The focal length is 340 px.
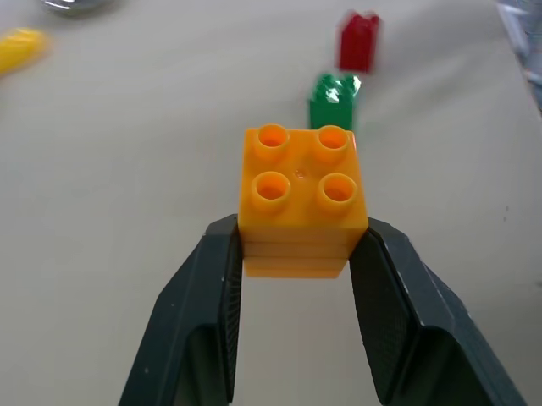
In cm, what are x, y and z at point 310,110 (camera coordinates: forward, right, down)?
(24.6, 2.9, -7.0)

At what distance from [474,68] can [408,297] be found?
310mm

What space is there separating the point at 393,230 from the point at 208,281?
4.8cm

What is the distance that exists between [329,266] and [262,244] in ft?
0.079

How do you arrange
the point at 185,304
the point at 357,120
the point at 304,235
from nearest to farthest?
the point at 185,304
the point at 304,235
the point at 357,120

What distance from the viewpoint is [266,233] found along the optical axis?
89mm

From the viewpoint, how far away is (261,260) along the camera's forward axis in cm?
10.2

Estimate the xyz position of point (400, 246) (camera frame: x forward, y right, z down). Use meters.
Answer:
(0.076, 0.030, 0.010)

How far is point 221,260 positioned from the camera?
74mm

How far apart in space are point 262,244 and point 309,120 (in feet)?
0.585

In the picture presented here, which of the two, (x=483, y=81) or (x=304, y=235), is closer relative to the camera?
(x=304, y=235)

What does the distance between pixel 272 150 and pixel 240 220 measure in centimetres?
2.2

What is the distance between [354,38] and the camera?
0.957 ft

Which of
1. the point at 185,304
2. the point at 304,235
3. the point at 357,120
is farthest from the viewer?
the point at 357,120

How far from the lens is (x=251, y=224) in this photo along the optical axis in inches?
3.38

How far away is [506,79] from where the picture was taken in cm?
27.7

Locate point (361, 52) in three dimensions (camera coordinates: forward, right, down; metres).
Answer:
(0.297, 0.081, -0.136)

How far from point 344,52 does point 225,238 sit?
0.275 m

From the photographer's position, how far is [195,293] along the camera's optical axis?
6.5cm

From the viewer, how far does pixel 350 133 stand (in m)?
0.097

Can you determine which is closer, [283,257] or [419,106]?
[283,257]

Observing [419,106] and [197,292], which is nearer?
[197,292]

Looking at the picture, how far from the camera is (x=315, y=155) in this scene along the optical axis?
0.095m
